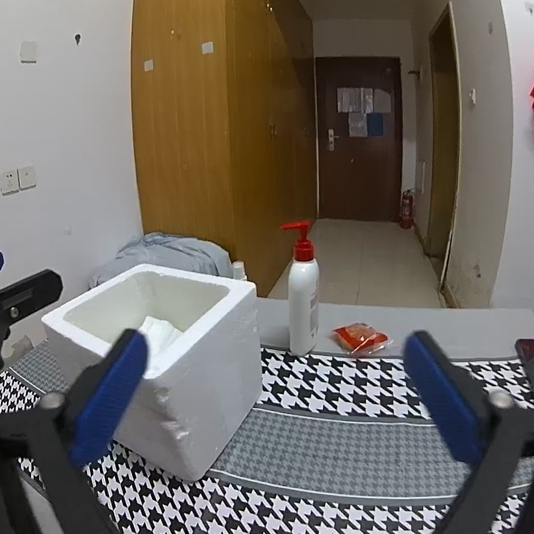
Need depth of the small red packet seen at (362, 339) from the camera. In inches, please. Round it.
18 inches.
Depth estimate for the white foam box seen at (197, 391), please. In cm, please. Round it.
25 centimetres.
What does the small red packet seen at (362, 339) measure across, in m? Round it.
0.06 metres.
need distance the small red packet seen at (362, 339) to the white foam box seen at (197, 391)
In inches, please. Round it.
11 inches.
